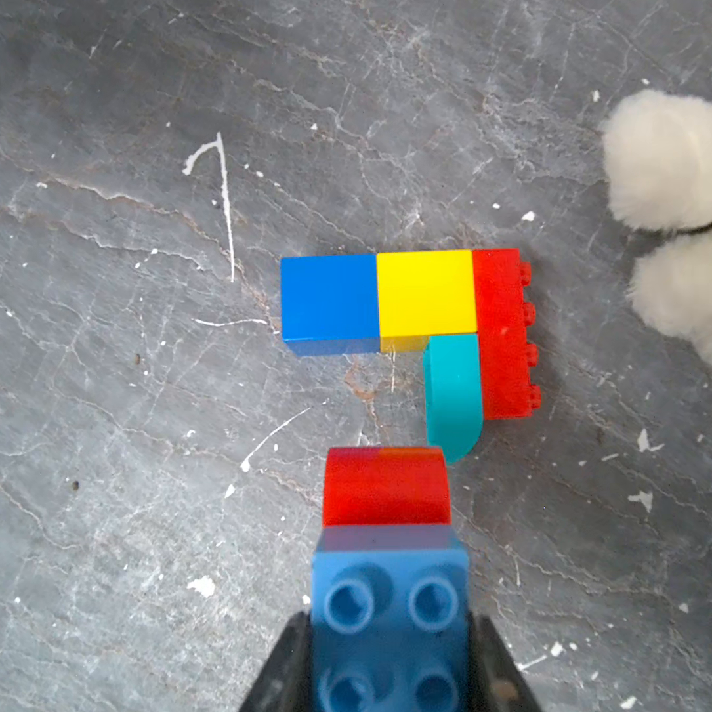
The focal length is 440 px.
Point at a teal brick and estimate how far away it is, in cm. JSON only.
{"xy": [451, 390], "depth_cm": 16.8}
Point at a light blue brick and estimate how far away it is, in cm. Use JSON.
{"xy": [392, 604], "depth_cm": 8.1}
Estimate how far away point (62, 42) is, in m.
0.214
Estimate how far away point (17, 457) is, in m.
0.194
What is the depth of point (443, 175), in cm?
21.0
